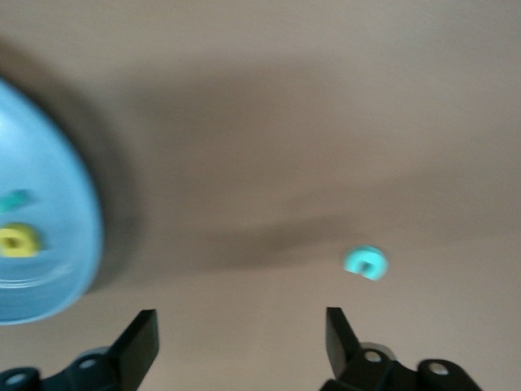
Work out how much the end effector should move sideways and vertically to point at the teal letter seen at <15, 201>. Report lengths in centimetres. Number only. Positive means right and up.
-15.3, +5.7
The gripper must shift which way to line up with the plate seen at <66, 245>, left or right?
left
please estimate depth for the teal letter seen at <15, 201>
Report lengths in centimetres. Number only.
20.6
What's the image-vertical offset of the plate seen at <66, 245> from the gripper's line in the wrist camera, in centimetres? Number only. Count up as positive.
+2.5
How much more must the gripper move forward for its fingers to be level with the plate seen at <66, 245>, in centimetres? Number only.
5.5
